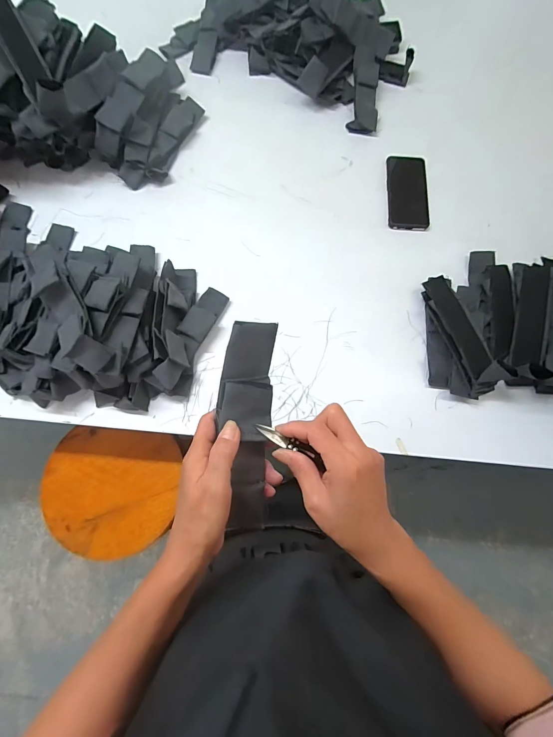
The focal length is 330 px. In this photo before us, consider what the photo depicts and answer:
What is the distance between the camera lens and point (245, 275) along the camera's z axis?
2.018 feet

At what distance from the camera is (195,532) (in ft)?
0.805

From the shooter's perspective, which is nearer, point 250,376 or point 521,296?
point 250,376

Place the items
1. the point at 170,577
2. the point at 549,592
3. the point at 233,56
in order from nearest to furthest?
the point at 170,577, the point at 233,56, the point at 549,592

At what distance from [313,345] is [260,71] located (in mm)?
671

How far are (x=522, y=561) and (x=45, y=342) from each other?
5.207ft

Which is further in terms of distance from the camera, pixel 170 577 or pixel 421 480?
pixel 421 480

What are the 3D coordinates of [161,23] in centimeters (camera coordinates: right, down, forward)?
(-30.8, -92.5, 88.0)

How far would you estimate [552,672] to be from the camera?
44.05 inches

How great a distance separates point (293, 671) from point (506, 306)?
2.052ft

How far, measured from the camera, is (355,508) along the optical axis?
0.240 m

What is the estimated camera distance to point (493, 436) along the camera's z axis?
553 millimetres

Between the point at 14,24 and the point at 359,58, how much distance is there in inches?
25.84

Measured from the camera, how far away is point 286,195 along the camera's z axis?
2.170ft

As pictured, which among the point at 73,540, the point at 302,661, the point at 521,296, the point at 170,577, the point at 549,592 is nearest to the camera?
the point at 302,661

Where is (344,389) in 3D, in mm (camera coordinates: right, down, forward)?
(115, 36, 558)

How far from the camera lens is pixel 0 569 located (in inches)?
50.11

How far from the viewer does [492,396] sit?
552 mm

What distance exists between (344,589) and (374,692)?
88mm

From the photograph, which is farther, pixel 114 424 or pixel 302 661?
pixel 114 424

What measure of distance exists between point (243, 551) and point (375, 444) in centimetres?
27.0

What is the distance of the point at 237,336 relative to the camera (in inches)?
10.22

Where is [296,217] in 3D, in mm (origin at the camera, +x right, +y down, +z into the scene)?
(40, -299, 650)
